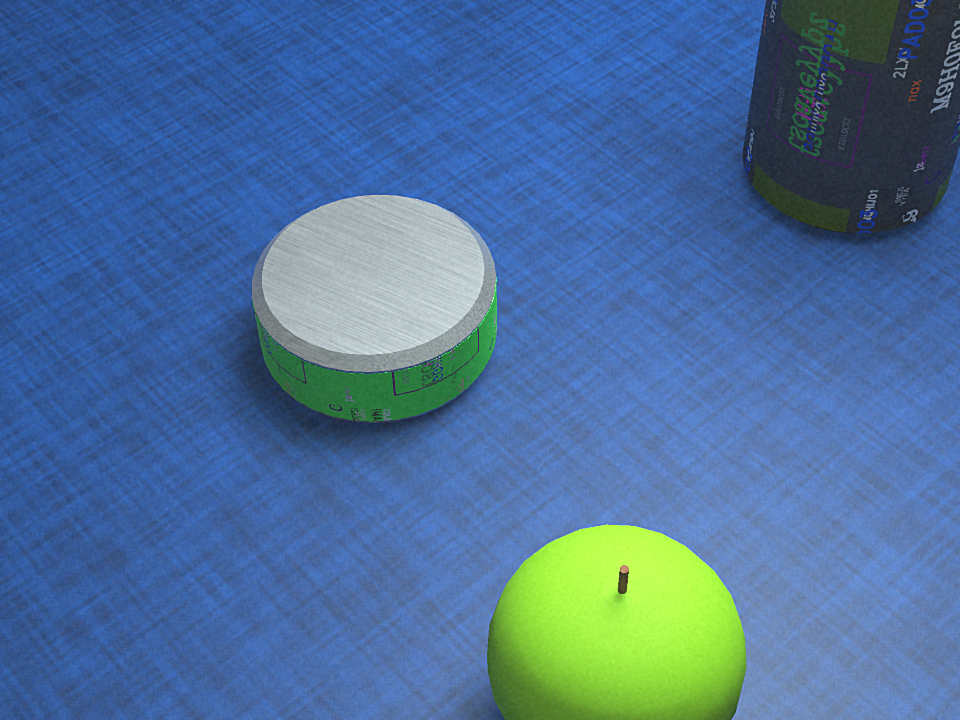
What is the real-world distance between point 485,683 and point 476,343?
4.69 inches

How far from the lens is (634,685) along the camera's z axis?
38.5 centimetres

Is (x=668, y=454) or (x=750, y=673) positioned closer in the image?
(x=750, y=673)

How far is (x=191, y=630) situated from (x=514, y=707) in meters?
0.12

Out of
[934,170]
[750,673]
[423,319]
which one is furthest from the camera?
[934,170]

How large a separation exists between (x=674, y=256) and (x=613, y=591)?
0.672 ft

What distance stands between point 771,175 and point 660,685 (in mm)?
248

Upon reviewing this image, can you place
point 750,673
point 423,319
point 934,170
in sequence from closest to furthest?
point 750,673, point 423,319, point 934,170

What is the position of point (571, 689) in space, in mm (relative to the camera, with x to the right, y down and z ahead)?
(24, 85, 388)

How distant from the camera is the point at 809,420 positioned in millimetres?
516

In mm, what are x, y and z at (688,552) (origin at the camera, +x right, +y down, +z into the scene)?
(58, 53, 415)

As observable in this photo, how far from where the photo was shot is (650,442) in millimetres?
511

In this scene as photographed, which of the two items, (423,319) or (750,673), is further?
(423,319)

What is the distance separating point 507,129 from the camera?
2.031 feet

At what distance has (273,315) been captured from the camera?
0.51m

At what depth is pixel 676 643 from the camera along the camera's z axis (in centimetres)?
38.9

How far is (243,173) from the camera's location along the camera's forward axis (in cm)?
60.4

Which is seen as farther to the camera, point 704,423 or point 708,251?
point 708,251

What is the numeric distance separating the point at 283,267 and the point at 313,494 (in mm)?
81

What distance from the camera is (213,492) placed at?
50.0cm

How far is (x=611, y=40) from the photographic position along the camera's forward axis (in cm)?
65.7

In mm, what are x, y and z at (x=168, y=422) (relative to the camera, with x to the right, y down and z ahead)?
(-108, 22, 520)

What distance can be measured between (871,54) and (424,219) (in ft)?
0.54
